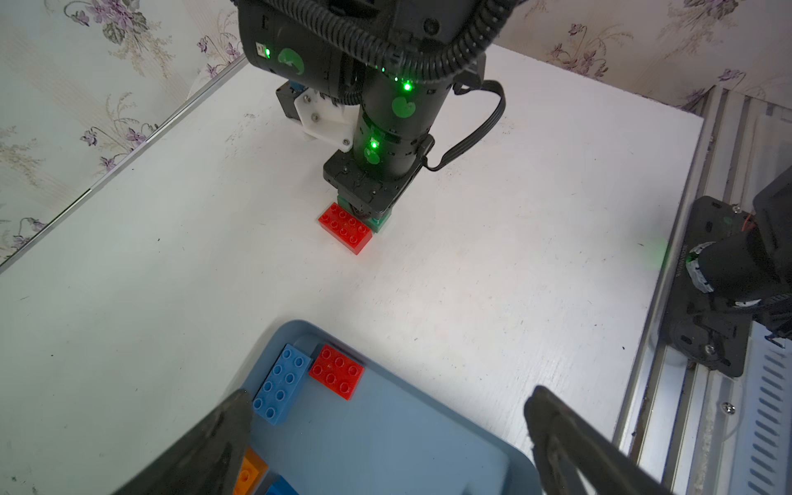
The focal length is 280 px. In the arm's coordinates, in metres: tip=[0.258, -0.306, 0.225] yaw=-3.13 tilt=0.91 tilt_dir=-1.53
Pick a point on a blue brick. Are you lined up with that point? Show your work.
Blue brick: at (273, 401)
Spot straight below the gripper: (401, 390)
Offset right in the picture ~ -0.127 m
Offset up in the picture ~ -0.009 m
Picture right, in the arm's axes = (cos(yaw), sin(yaw)) = (cos(-3.13), sin(-3.13)) = (-1.000, -0.012)
Picture up, in the arm's axes = (-sin(yaw), cos(yaw)) = (0.012, -1.000)
Move = offset right * picture right + offset up * picture up = -0.127 * (-1.000, -0.012) + (-0.009) * (0.012, -1.000) = (0.127, 0.011) m
New position = tip + move = (0.258, -0.306) + (0.127, 0.011) = (0.385, -0.295) m
Length of the move = sqrt(0.127**2 + 0.011**2) = 0.127 m
Lined up (within 0.02 m)? 0.127 >= 0.02, so no
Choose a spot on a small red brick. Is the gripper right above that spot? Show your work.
Small red brick: at (347, 229)
Spot straight below the gripper: (401, 390)
Offset right in the picture ~ -0.063 m
Offset up in the picture ~ 0.169 m
Picture right, in the arm's axes = (cos(yaw), sin(yaw)) = (cos(-3.13), sin(-3.13)) = (-1.000, -0.012)
Picture up, in the arm's axes = (-sin(yaw), cos(yaw)) = (0.012, -1.000)
Move = offset right * picture right + offset up * picture up = -0.063 * (-1.000, -0.012) + 0.169 * (0.012, -1.000) = (0.065, -0.168) m
New position = tip + move = (0.258, -0.306) + (0.065, -0.168) = (0.323, -0.474) m
Length of the move = sqrt(0.065**2 + (-0.168)**2) = 0.180 m
Lined up (within 0.02 m)? 0.180 >= 0.02, so no
